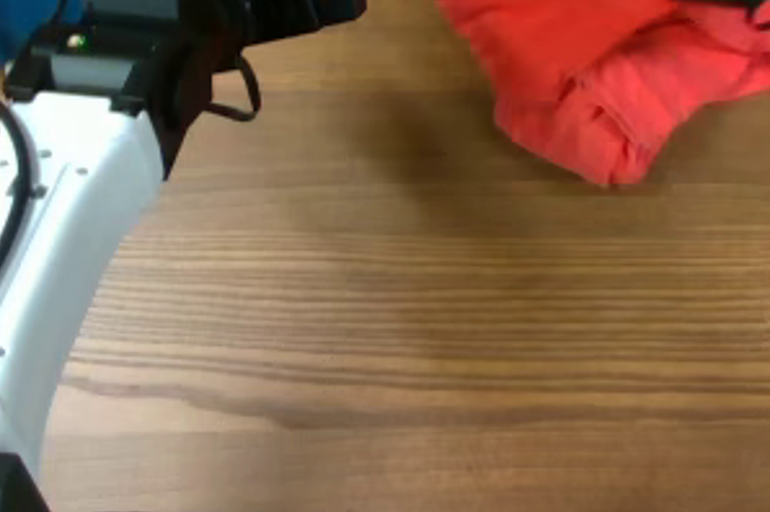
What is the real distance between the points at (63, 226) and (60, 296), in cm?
2.9
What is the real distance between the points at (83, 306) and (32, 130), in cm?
8.2
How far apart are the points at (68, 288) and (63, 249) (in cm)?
1.7
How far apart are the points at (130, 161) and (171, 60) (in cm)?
6.2
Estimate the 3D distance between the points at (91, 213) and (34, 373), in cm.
7.7
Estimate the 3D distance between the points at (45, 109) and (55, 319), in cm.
10.4
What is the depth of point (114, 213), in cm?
52.8
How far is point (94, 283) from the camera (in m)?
0.516
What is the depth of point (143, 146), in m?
0.540
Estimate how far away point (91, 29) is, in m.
0.570
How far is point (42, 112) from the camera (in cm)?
52.8
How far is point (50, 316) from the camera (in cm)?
47.2
